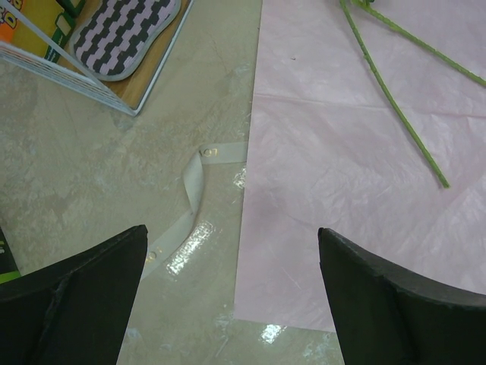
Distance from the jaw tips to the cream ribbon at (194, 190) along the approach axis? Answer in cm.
About 14.2 centimeters.

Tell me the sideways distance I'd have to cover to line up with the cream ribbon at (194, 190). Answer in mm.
Left: 52 millimeters.

